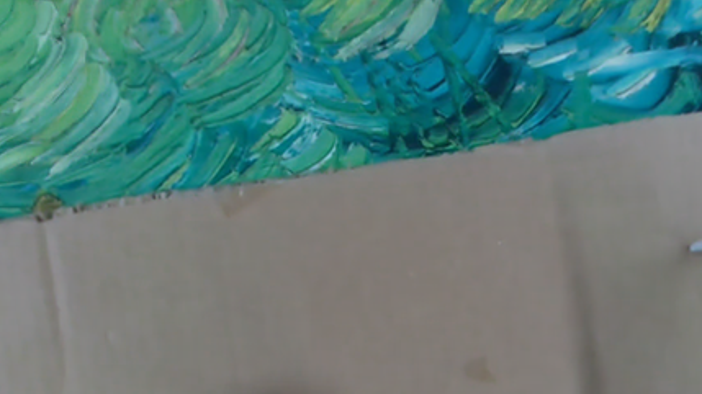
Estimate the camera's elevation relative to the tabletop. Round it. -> 0.35 m
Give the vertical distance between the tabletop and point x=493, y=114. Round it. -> 0.00 m
